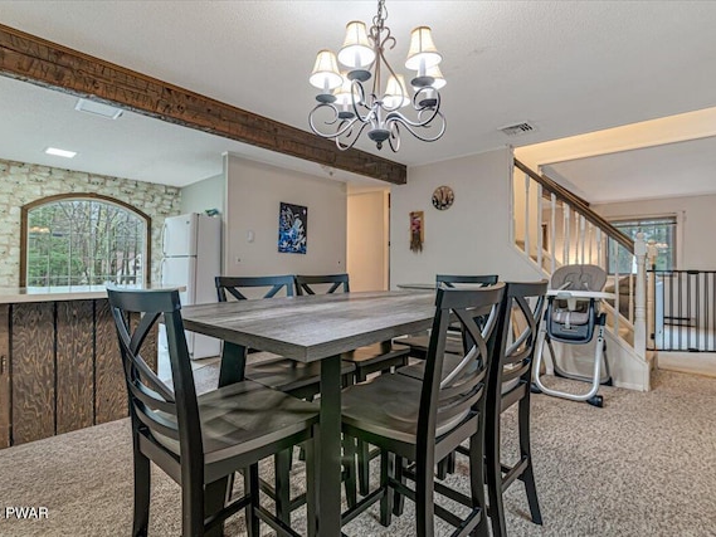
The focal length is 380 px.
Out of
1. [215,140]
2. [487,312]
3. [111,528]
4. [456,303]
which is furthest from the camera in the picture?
[215,140]

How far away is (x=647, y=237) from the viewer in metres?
7.44

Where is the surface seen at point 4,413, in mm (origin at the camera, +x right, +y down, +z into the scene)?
(-2004, 820, 2124)

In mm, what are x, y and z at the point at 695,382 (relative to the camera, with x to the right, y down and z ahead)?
(3034, 1031, 3407)

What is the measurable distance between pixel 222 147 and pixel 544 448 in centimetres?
397

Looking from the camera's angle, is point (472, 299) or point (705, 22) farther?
point (705, 22)

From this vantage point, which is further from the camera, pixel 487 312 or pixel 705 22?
pixel 705 22

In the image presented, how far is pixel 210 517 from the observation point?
125cm

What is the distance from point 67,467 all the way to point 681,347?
6.78 metres

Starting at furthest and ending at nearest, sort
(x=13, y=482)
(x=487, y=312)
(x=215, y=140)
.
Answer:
(x=215, y=140) > (x=13, y=482) > (x=487, y=312)

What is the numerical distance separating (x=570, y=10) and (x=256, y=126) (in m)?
2.45

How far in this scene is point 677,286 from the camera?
6934 mm

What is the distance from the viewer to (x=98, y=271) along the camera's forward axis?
5.67m

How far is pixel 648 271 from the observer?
3.95 meters

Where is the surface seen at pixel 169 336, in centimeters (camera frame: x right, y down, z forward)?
(-47, 17, 93)

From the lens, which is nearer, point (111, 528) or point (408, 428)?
point (408, 428)

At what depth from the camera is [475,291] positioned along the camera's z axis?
1061mm

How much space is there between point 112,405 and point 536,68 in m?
3.63

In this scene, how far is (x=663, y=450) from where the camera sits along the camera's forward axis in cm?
216

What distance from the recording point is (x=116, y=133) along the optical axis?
3.73m

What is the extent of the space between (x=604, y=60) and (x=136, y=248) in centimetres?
629

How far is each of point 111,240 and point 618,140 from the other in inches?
276

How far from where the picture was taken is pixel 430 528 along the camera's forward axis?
107 centimetres
